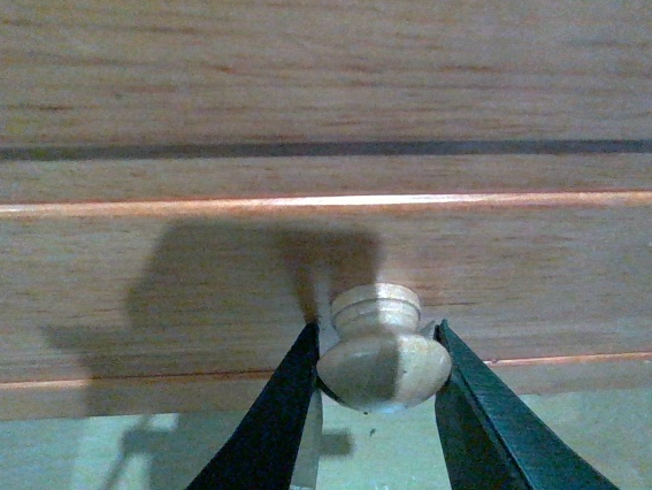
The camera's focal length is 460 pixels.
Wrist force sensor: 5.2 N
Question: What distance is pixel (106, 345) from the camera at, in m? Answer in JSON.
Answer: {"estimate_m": 0.098}

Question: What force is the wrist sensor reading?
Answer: The wrist force sensor reads 5.2 N.

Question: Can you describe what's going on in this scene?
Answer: Two dark gripper fingers are positioned on either side of a rounded, pale knob on a wooden front that looks like a drawer. The wood has a visible grain and reddish-brown edges, and a shadow falls across it. A pale greenish surface is visible along the bottom.

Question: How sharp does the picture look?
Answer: Somewhat soft and grainy.

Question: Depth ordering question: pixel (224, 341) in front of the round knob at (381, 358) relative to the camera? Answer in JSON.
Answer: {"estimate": false}

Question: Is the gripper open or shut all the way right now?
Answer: It is partly open, with its fingers on either side of the knob.

